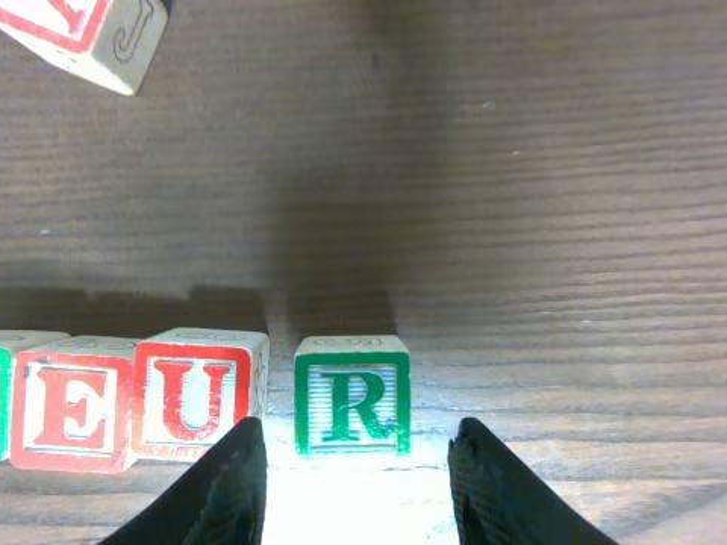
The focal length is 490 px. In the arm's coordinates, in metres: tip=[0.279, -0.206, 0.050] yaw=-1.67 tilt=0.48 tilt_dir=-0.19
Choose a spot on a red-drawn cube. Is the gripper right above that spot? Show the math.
Red-drawn cube: at (74, 371)
Where the gripper would land: (343, 408)
Gap right in the image ~ -0.067 m
Gap up in the image ~ 0.008 m
Image right, in the arm's axes = (cos(yaw), sin(yaw)) = (cos(-1.67), sin(-1.67)) = (-0.099, -0.995)
Image up, in the arm's axes = (-sin(yaw), cos(yaw)) = (0.995, -0.099)
Move = gap right * image right + gap up * image up = -0.067 * (-0.099, -0.995) + 0.008 * (0.995, -0.099) = (0.015, 0.066) m
Goal = tip + move = (0.279, -0.206) + (0.015, 0.066) = (0.294, -0.140) m
Distance to move = sqrt(0.015**2 + 0.066**2) = 0.068 m
Lined up (within 0.02 m)? 0.068 >= 0.02, so no
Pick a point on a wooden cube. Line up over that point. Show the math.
Wooden cube: at (96, 37)
Where the gripper would land: (343, 408)
Gap right in the image ~ -0.064 m
Gap up in the image ~ 0.093 m
Image right, in the arm's axes = (cos(yaw), sin(yaw)) = (cos(-1.67), sin(-1.67)) = (-0.099, -0.995)
Image up, in the arm's axes = (-sin(yaw), cos(yaw)) = (0.995, -0.099)
Move = gap right * image right + gap up * image up = -0.064 * (-0.099, -0.995) + 0.093 * (0.995, -0.099) = (0.099, 0.054) m
Goal = tip + move = (0.279, -0.206) + (0.099, 0.054) = (0.378, -0.152) m
Distance to move = sqrt(0.099**2 + 0.054**2) = 0.113 m
Lined up to begin with (within 0.02 m)? 0.113 >= 0.02, so no
